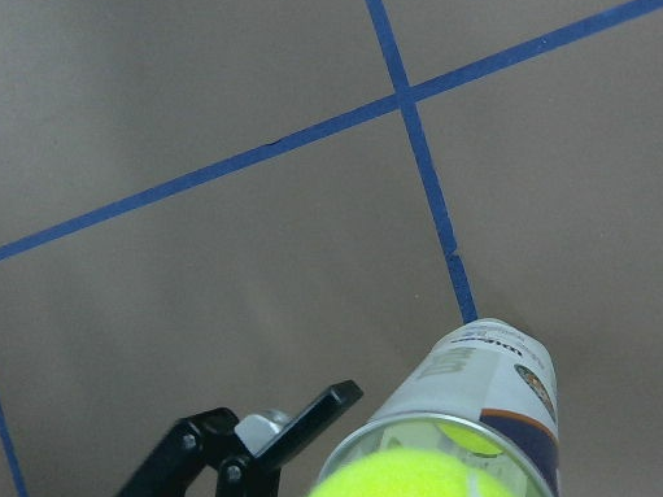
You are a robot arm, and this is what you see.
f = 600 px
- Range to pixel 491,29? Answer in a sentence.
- That's 360 millimetres.
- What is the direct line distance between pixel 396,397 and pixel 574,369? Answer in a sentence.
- It comes to 184 millimetres.
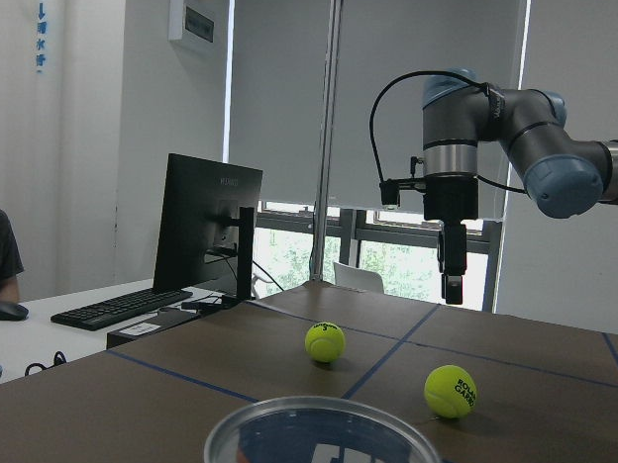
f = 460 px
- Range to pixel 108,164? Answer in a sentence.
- That's 2260 millimetres.
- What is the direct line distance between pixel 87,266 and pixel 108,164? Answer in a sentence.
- It comes to 532 millimetres.
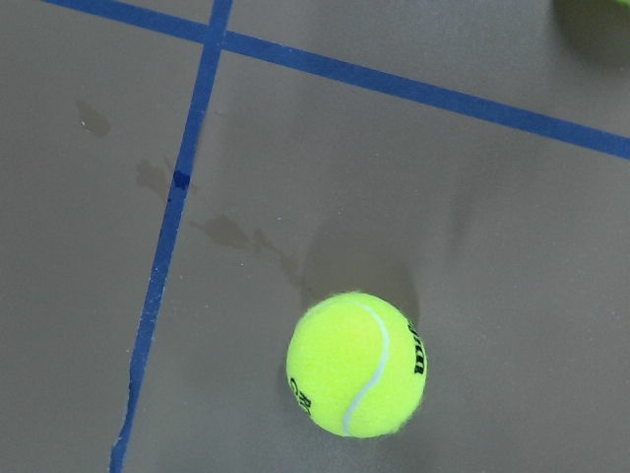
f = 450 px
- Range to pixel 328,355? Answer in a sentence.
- That's 201 millimetres.
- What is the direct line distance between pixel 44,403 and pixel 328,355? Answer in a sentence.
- It comes to 209 millimetres.
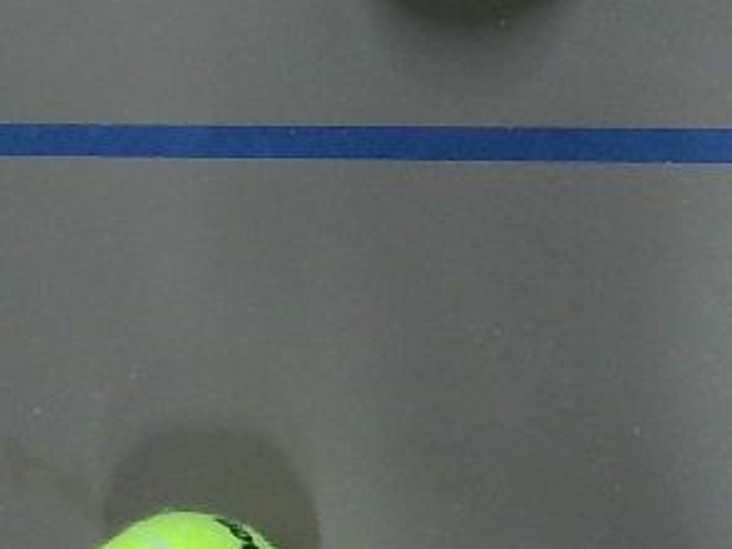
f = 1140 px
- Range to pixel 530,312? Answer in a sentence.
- That's 336 millimetres.
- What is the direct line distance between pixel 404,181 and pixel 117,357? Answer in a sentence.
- It comes to 107 millimetres.
